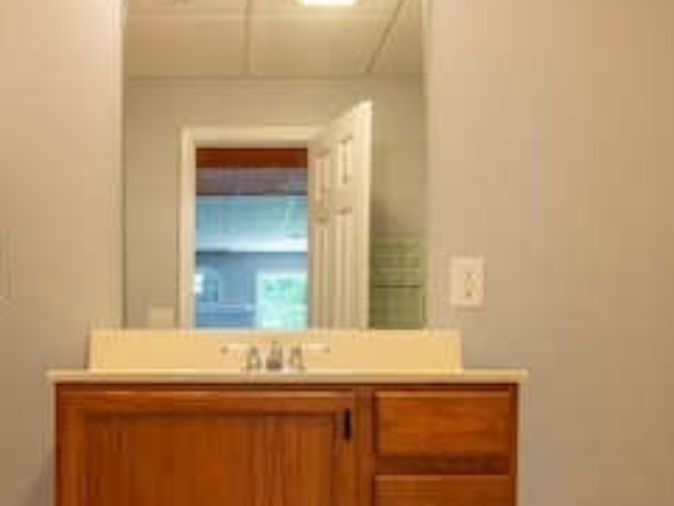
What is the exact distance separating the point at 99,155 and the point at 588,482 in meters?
1.51

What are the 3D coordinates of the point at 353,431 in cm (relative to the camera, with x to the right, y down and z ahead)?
(3, 36, 143)

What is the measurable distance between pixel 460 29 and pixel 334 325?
817mm

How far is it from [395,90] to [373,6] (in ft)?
0.73

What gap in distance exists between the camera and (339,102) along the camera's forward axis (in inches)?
79.2

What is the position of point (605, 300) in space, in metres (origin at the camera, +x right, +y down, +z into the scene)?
(0.67, 0.14, 2.00)

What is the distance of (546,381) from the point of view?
6.40ft

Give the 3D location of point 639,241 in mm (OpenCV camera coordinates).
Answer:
(754, -7, 2034)

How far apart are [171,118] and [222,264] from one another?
0.40m

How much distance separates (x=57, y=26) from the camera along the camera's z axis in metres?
1.91

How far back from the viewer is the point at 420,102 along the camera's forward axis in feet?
6.63

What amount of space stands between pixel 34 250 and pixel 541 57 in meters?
1.38

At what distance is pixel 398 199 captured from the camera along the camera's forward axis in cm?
197

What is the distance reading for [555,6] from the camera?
6.88 ft

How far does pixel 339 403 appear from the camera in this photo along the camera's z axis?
1437 millimetres

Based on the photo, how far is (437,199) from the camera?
198 cm

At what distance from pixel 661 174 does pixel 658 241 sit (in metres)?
0.17

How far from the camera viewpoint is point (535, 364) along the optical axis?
76.9 inches
